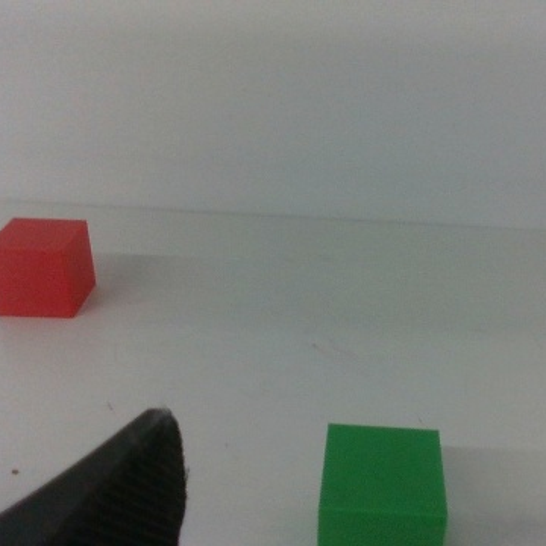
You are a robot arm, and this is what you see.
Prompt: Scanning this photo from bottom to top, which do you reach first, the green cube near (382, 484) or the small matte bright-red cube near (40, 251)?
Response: The green cube

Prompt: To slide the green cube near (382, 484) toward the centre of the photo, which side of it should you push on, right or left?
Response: Right

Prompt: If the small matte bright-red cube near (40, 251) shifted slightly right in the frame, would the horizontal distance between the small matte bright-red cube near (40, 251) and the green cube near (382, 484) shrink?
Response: Yes

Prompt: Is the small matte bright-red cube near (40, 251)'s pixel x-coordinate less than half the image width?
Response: Yes

